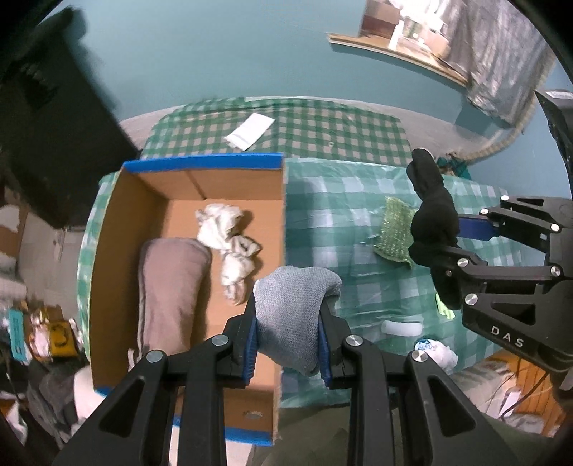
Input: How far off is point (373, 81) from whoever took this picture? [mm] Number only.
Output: 658
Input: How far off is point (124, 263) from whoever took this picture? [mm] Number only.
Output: 244
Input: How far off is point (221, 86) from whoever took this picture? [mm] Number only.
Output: 704
